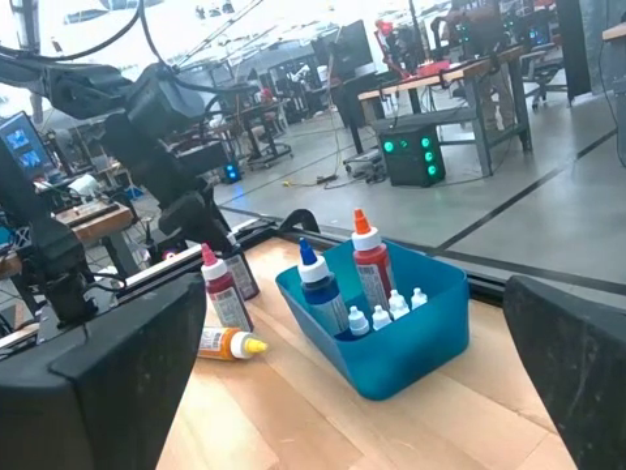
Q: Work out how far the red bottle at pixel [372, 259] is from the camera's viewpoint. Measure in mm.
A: 385
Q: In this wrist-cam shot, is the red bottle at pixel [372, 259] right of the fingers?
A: yes
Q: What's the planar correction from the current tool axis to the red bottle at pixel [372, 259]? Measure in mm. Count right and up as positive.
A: 40, -99
